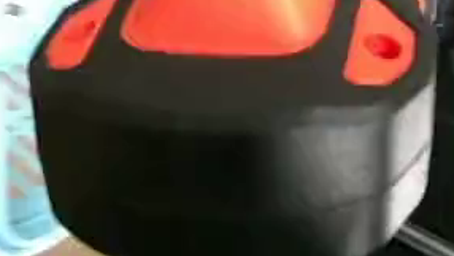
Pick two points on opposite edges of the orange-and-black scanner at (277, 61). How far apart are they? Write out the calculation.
Real span ≈ 5.9 cm
Opposite edges: (34, 58), (434, 63)
Span in pixels = √((434 − 34)² + (63 − 58)²) = 400 px
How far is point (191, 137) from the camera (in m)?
0.078
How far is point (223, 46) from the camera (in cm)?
8.8
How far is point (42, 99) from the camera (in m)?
0.086
